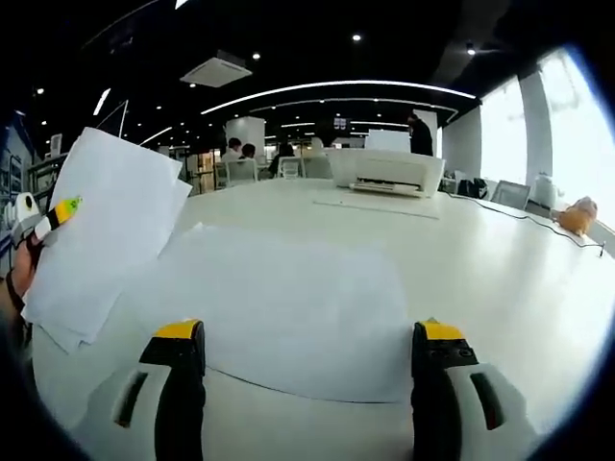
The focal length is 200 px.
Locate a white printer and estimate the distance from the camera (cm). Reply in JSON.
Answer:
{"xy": [384, 171], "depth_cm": 67.4}

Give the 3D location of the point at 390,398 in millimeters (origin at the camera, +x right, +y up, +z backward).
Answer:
(41, -81, -68)

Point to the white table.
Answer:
(500, 279)

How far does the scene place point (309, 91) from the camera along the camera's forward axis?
4.255 metres

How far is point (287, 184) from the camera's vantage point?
85.3cm

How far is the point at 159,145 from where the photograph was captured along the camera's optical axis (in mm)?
4464

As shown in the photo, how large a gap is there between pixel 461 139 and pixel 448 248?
5.807 m

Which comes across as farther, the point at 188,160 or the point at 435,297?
the point at 188,160

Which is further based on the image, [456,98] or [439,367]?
[456,98]

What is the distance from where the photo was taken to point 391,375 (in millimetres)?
82

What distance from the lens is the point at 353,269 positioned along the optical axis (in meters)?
0.193

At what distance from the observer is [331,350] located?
0.103 meters

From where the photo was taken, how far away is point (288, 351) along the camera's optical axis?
0.335 feet

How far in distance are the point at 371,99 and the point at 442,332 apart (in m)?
5.573

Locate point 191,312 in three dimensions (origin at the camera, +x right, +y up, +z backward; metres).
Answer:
(-0.088, -0.060, -0.126)

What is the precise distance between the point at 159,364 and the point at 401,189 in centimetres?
70.1

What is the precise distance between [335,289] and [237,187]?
748mm

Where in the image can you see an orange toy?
(578, 213)

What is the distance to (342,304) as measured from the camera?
0.143 m

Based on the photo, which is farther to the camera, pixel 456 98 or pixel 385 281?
pixel 456 98
